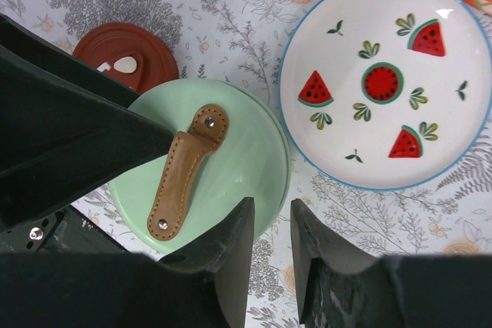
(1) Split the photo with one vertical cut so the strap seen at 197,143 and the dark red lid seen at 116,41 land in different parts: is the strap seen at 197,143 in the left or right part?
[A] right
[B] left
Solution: A
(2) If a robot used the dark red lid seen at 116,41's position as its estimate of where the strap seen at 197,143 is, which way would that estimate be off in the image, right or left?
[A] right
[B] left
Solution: B
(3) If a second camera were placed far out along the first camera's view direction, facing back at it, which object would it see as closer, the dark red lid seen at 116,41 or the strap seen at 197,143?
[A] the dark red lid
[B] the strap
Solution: A
